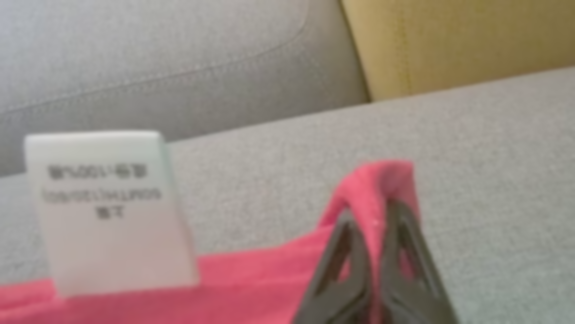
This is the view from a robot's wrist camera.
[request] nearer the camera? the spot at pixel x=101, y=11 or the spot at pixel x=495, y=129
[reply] The spot at pixel x=495, y=129
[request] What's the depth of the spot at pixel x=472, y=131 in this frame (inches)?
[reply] Roughly 9.6 inches
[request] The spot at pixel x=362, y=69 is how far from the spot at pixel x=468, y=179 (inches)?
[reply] Roughly 11.7 inches
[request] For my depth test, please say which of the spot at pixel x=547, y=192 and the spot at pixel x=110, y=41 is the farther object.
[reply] The spot at pixel x=110, y=41
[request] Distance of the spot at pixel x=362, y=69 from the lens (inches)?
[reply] Roughly 19.4 inches
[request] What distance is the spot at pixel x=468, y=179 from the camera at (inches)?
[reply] Roughly 8.4 inches
